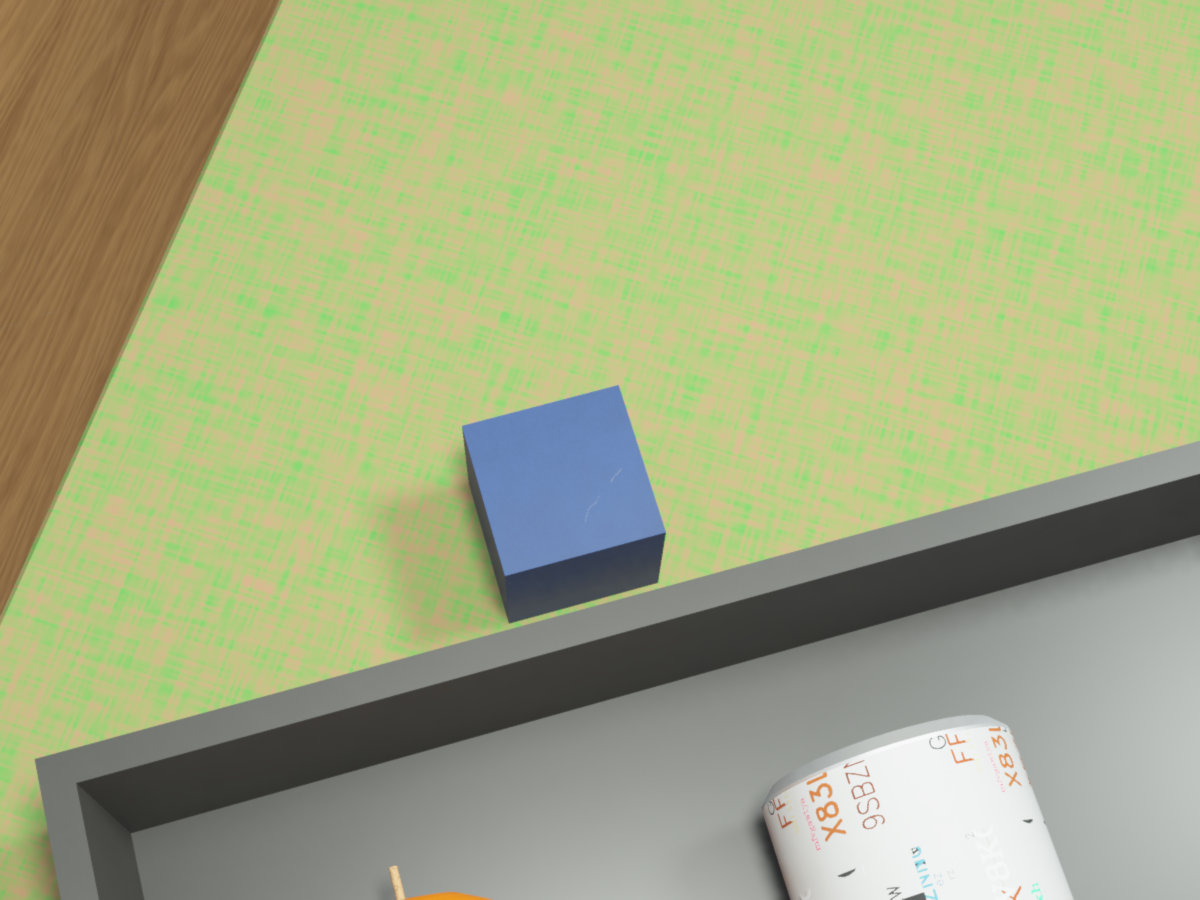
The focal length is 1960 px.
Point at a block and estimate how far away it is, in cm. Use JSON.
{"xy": [564, 503], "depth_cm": 57.9}
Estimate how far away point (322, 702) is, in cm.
52.9
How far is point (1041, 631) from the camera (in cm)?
61.5
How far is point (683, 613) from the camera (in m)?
0.540
